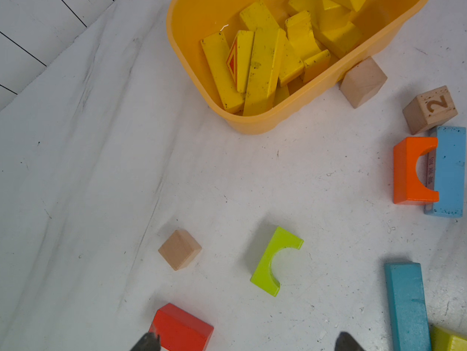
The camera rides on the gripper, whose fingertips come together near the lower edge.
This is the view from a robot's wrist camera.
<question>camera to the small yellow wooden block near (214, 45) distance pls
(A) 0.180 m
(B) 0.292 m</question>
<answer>(B)</answer>
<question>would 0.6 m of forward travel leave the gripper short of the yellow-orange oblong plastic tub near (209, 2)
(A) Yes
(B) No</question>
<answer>(B)</answer>
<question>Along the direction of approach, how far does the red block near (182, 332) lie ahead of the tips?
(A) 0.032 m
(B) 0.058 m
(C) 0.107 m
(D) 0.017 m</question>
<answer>(C)</answer>
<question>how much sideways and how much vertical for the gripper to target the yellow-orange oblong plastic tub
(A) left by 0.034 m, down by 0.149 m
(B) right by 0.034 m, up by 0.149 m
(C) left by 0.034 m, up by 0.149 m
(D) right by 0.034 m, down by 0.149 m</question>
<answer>(C)</answer>
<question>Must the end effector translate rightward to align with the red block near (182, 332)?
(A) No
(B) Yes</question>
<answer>(A)</answer>
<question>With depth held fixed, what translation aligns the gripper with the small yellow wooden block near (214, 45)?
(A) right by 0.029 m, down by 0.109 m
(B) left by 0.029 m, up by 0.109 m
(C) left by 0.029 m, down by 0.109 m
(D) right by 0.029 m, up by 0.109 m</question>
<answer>(B)</answer>
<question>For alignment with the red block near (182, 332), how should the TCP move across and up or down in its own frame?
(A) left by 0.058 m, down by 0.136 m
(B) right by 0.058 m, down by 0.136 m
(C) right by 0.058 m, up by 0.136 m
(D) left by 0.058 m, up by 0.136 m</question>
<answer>(A)</answer>
